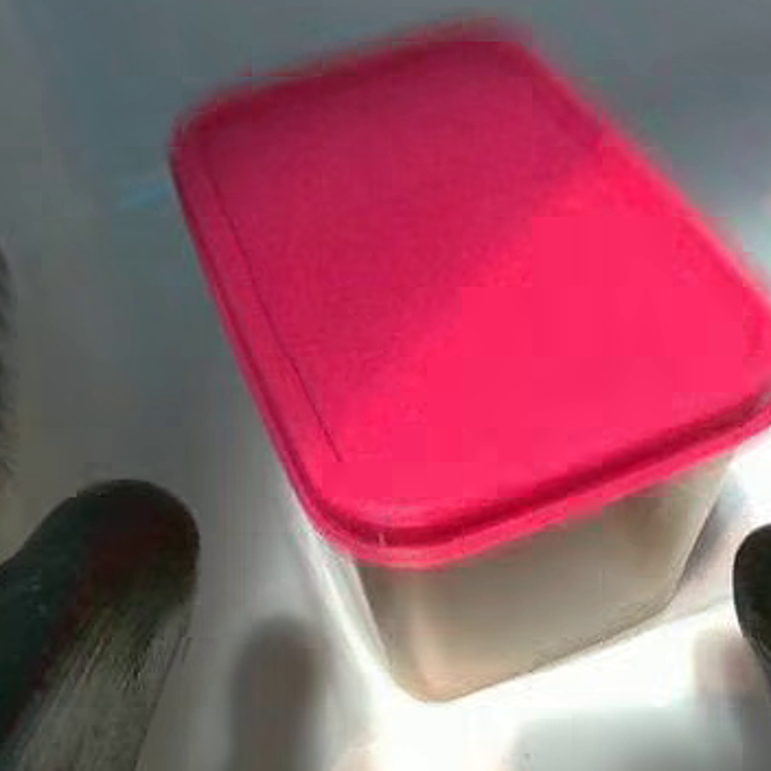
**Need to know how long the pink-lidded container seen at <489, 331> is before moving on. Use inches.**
4 inches

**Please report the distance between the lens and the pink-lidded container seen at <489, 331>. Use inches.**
4 inches

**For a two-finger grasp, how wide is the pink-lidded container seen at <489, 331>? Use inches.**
2 inches

